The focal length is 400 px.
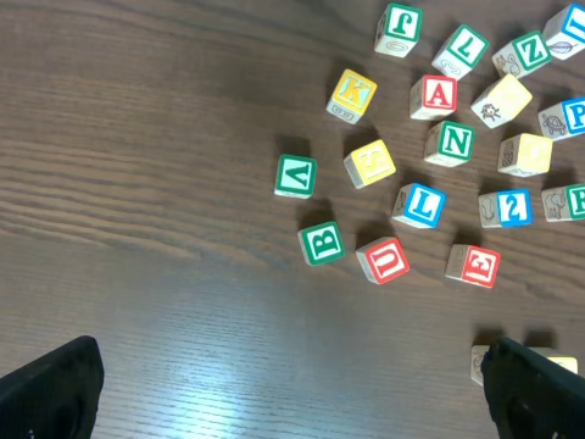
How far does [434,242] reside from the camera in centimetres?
36.1

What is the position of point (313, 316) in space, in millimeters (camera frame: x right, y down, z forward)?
(19, 85, 348)

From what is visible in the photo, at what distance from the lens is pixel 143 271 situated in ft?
1.10

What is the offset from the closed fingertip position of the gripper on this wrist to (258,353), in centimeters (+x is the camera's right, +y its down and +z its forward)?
(-2.7, 8.2, 24.7)

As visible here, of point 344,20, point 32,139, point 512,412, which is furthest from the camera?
point 344,20

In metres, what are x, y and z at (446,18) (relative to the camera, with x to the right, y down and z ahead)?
(0.145, -0.189, 0.372)

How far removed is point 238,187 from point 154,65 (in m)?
0.13

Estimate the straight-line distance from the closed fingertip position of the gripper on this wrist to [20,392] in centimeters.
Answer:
5.3

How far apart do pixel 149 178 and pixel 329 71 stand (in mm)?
187

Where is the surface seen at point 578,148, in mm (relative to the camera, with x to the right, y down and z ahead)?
(273, -68, 377)

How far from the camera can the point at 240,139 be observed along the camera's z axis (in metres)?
0.35

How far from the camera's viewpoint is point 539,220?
371mm

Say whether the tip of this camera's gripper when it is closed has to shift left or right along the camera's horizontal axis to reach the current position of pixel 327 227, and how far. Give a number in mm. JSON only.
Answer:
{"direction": "right", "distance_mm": 30}

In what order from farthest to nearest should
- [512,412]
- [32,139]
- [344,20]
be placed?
1. [344,20]
2. [32,139]
3. [512,412]

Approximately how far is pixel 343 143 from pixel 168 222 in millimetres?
169

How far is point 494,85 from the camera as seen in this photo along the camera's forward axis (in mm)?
344

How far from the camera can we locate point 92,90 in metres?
0.34

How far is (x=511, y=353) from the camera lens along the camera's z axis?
0.09 metres

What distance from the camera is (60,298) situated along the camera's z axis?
0.33m

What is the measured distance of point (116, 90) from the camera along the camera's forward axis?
342mm

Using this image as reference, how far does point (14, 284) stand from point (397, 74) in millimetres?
382

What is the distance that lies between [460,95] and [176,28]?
0.874ft

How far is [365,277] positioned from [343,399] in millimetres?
109

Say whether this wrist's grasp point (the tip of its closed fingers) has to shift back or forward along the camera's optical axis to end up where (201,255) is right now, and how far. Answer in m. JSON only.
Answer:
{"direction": "forward", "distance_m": 0.247}

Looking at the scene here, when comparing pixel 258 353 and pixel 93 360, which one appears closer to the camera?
pixel 93 360

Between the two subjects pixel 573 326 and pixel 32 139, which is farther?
pixel 573 326
